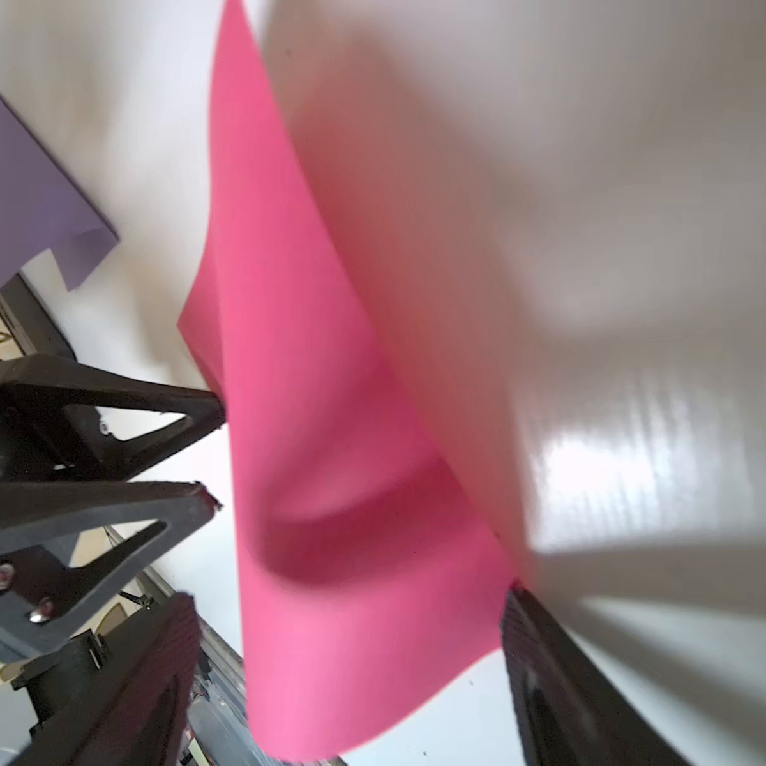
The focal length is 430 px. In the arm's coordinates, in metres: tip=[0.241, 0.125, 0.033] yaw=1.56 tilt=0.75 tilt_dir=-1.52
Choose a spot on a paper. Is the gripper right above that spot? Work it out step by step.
Paper: pixel (38, 214)
Spot straight below the gripper: (421, 539)
Offset right in the image ≈ -0.236 m
Offset up in the image ≈ 0.051 m
Image right, in the arm's axes = (cos(yaw), sin(yaw)) = (cos(1.56), sin(1.56)) = (0.011, 1.000)
Image up, in the arm's axes = (-sin(yaw), cos(yaw)) = (-1.000, 0.011)
Move = offset right × image right + offset up × image up = -0.236 × (0.011, 1.000) + 0.051 × (-1.000, 0.011) = (-0.054, -0.235) m
Goal = tip + move = (0.241, 0.125) + (-0.054, -0.235) = (0.187, -0.110) m
Length of the move = √((-0.054)² + (-0.235)²) = 0.241 m
Lined up (within 0.02 m)? 0.241 ≥ 0.02, so no
